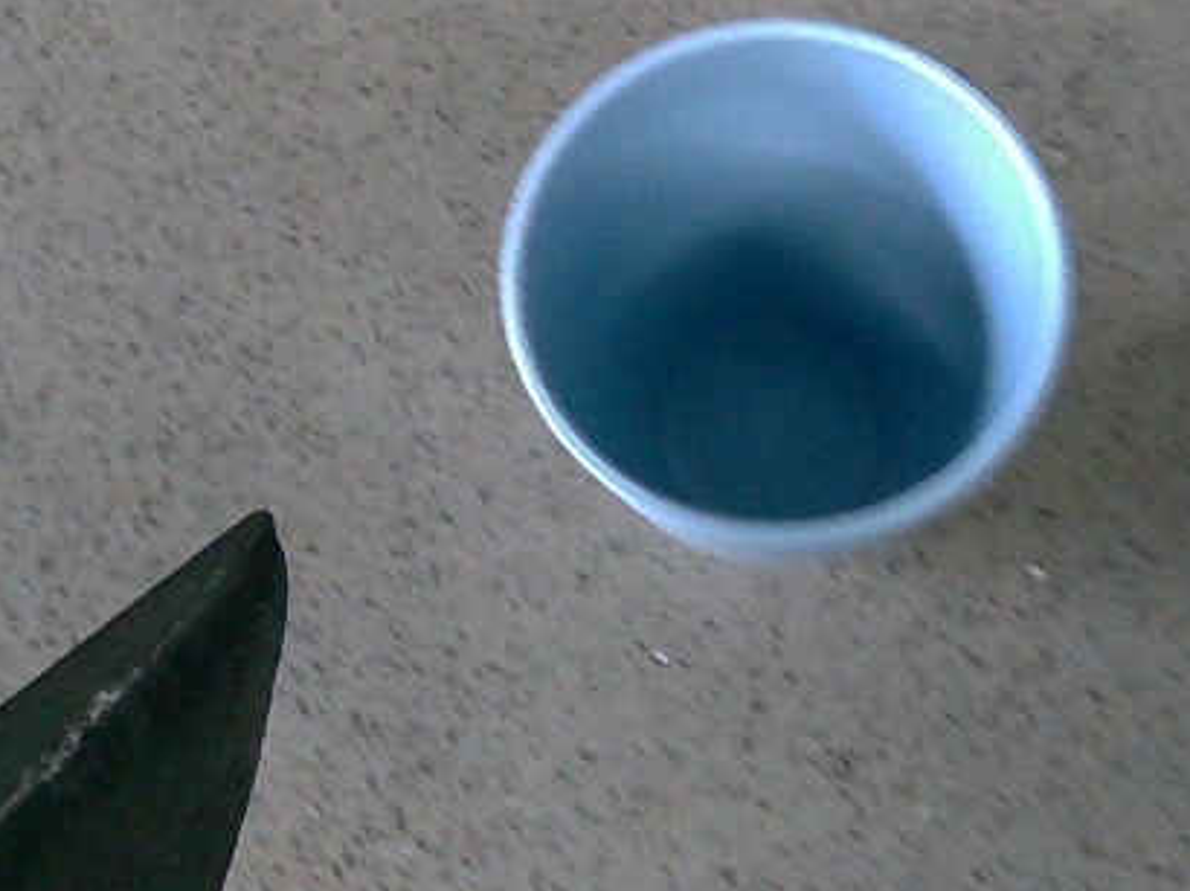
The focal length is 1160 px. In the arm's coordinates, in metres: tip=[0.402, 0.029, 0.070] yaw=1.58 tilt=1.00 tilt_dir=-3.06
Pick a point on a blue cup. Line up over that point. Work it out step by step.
Blue cup: pixel (790, 253)
Where the gripper would land: (756, 754)
Gap right in the image ≈ 0.010 m
Gap up in the image ≈ 0.089 m
Image right, in the arm's axes = (cos(yaw), sin(yaw)) = (cos(1.58), sin(1.58)) = (-0.009, 1.000)
Image up, in the arm's axes = (-sin(yaw), cos(yaw)) = (-1.000, -0.009)
Move = gap right * image right + gap up * image up = 0.010 * (-0.009, 1.000) + 0.089 * (-1.000, -0.009) = (-0.089, 0.009) m
Goal = tip + move = (0.402, 0.029) + (-0.089, 0.009) = (0.313, 0.038) m
Length of the move = sqrt((-0.089)^2 + 0.009^2) = 0.089 m
Already lined up (within 0.02 m)? 0.089 >= 0.02, so no
